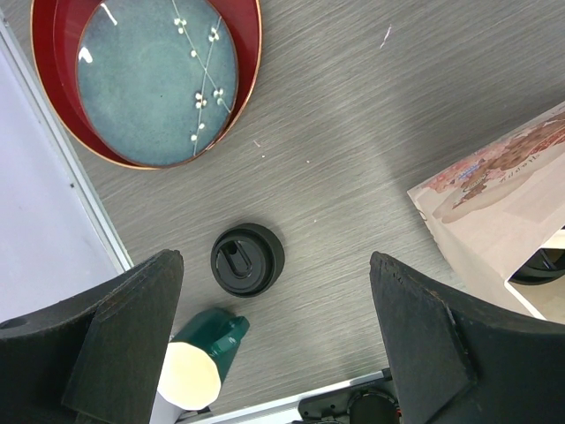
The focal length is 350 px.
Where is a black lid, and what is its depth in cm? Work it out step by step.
Pixel: (248, 253)
Opposite edges: (214, 276), (280, 243)
Apparent span = √((280 − 214)² + (276 − 243)²) = 74 px
Physical span ≈ 9.0 cm
Distance from the camera = focal length × physical span / apparent span = 350 × 9.0 / 74 = 42.6 cm
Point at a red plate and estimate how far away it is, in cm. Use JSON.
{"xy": [62, 18], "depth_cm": 44.2}
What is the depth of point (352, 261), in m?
0.43
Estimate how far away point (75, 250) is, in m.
0.51
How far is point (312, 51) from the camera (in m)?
0.39
